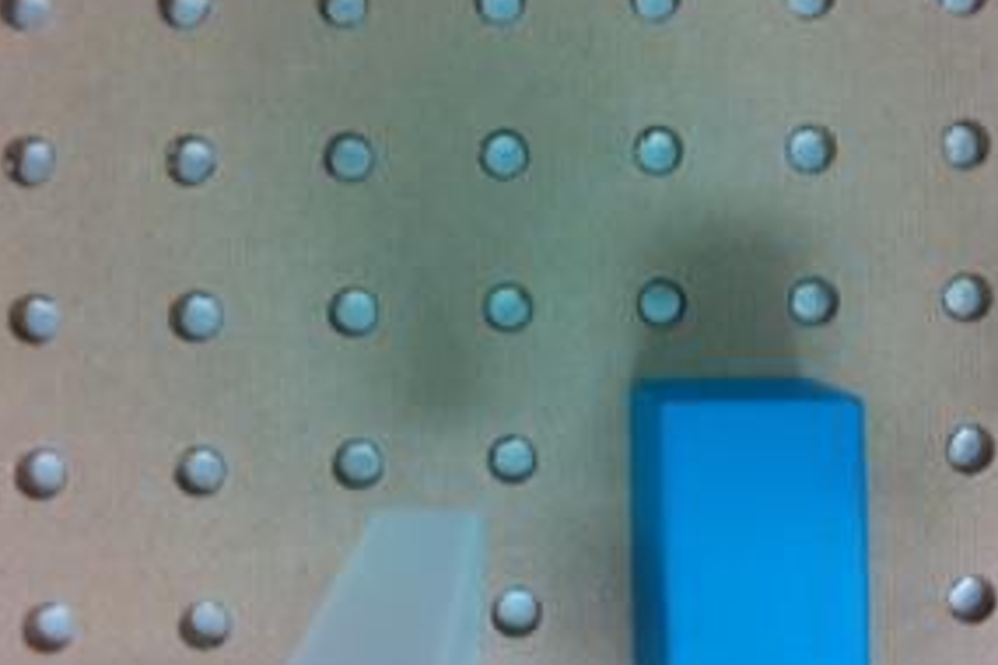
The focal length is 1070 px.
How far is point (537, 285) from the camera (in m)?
0.176
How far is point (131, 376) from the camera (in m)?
0.174
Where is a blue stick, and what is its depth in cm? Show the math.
Position in the image: (754, 537)
Opposite edges: (635, 532), (866, 532)
Span in pixels = 866 - 635 = 231 px
Physical span ~ 3.5 cm
Depth = focal length * physical span / span in pixels = 1070 * 3.5 / 231 = 16.2 cm
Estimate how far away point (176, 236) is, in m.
0.174
